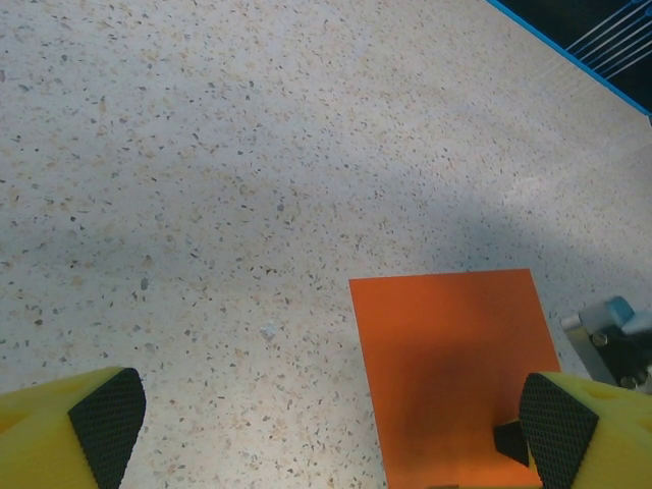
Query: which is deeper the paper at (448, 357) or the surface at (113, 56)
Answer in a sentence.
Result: The paper at (448, 357) is more distant.
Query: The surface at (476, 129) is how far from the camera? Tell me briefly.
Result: 36.7cm or so.
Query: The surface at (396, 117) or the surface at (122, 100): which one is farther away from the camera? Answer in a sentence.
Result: It's the surface at (396, 117).
